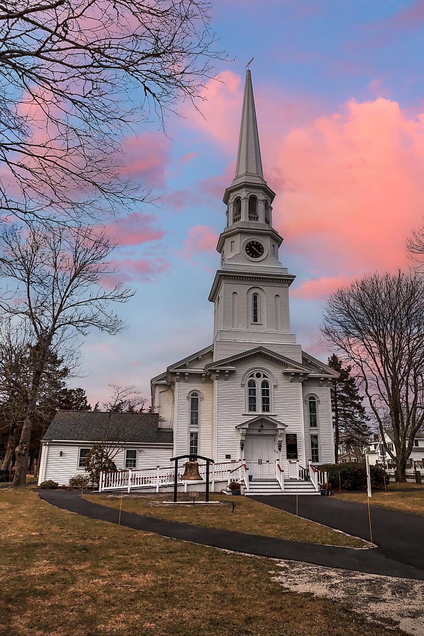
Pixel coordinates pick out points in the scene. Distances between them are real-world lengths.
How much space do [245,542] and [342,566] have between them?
2.68 metres

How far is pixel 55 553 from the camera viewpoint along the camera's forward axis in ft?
28.2

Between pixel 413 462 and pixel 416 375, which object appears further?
pixel 413 462

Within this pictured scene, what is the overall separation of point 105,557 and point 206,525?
453 centimetres

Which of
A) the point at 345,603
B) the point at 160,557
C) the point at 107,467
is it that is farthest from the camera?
the point at 107,467

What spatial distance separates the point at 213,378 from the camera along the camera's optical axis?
29.1 meters

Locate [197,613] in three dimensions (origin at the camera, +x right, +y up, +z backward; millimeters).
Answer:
(-171, -3596, -5730)

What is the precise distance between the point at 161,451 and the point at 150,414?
356cm

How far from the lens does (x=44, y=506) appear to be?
613 inches

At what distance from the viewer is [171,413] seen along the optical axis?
1270 inches

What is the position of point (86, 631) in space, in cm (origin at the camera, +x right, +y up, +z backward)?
(-137, -340, -511)

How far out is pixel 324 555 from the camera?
8836 millimetres

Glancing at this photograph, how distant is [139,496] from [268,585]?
1523 cm

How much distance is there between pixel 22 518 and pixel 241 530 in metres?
6.02

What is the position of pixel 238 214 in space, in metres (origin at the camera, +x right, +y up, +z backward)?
(1.99, 7.74, -35.25)

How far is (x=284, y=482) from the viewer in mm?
24109

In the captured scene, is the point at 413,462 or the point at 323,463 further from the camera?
the point at 413,462

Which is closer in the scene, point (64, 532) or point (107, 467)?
point (64, 532)

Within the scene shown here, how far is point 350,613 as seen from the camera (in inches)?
225

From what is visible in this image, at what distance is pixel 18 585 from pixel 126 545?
3173 millimetres

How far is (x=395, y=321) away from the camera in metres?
31.4

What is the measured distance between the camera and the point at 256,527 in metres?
12.3

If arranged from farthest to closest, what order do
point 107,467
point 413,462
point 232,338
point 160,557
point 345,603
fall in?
point 413,462, point 232,338, point 107,467, point 160,557, point 345,603
